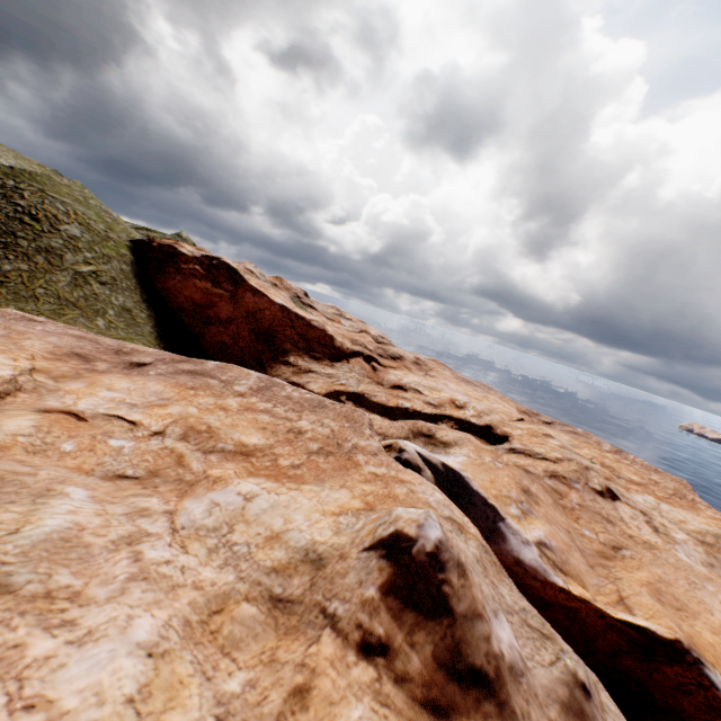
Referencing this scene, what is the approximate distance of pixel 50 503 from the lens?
10758 millimetres

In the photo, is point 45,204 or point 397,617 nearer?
point 397,617

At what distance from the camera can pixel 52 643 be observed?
7.29 meters

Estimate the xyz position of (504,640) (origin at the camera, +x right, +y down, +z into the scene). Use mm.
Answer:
(4174, 8136, 10477)

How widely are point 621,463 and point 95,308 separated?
58904 millimetres

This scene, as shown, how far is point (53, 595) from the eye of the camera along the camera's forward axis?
27.2ft

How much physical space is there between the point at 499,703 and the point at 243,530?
346 inches

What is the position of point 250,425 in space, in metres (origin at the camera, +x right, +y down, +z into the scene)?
(-5.67, 3.35, 18.62)

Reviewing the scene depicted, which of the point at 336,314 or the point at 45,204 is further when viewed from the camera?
the point at 336,314

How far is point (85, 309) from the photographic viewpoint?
90.5 ft

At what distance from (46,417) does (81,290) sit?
18452 millimetres

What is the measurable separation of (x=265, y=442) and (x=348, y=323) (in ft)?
137

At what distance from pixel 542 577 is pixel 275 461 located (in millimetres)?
13090

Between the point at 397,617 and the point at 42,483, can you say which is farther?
the point at 42,483

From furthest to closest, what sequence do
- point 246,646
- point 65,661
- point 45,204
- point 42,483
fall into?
point 45,204
point 42,483
point 246,646
point 65,661

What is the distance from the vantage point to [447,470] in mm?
19422

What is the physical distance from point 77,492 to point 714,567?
37761 millimetres

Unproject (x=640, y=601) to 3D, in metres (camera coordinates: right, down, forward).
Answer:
(12.79, 10.99, 16.47)

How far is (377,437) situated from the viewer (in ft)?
72.0

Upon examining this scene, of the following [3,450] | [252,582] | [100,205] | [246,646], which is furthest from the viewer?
[100,205]

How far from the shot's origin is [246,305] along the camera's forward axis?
35812 millimetres

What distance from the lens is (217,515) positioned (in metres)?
12.9

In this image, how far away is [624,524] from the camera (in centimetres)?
2520
